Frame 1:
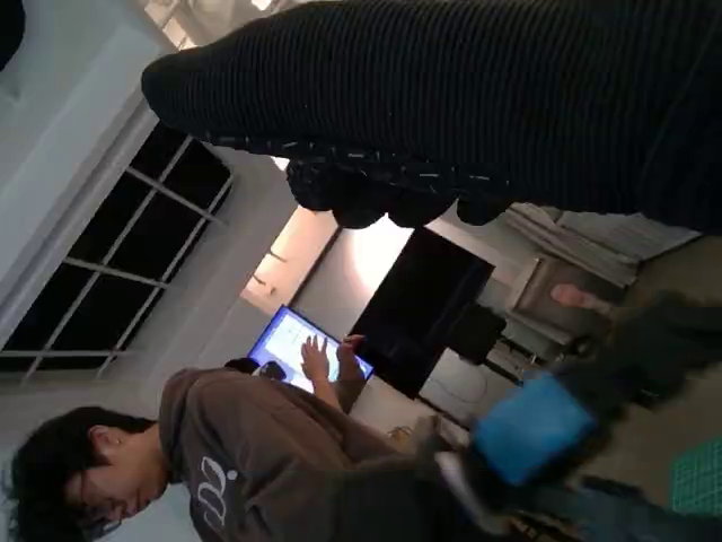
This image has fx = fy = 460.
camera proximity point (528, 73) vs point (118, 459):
point (528, 73)
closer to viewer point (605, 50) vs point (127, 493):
point (605, 50)
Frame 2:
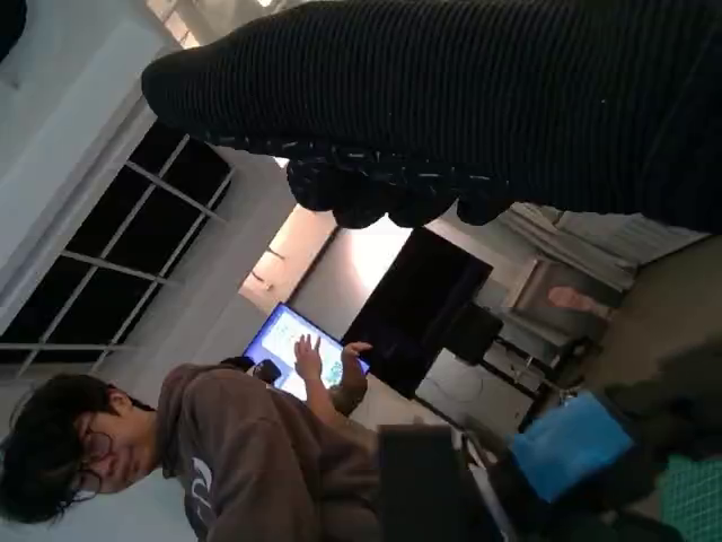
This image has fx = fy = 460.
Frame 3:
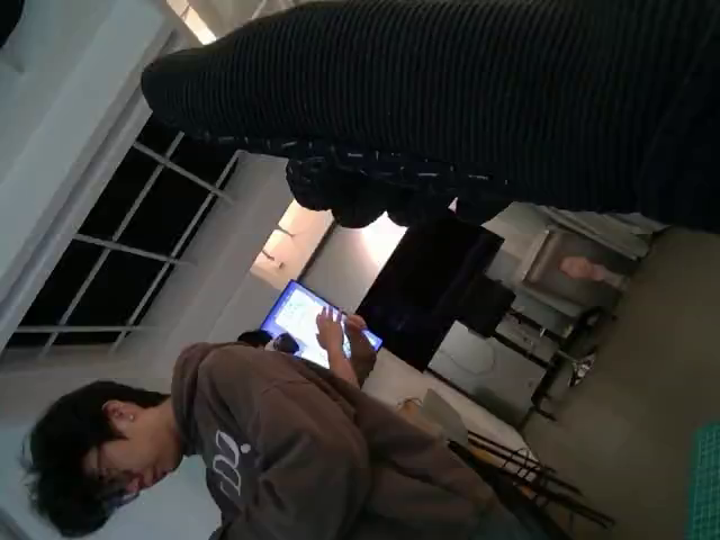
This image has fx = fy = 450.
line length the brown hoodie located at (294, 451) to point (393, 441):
7.2in
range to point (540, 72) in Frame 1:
2.5in
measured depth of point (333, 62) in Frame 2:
3.1in
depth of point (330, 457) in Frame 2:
30.0in
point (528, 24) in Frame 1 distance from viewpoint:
2.5in
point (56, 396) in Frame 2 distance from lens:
29.4in
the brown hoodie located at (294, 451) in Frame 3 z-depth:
22.7in
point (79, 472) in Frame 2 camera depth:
28.6in
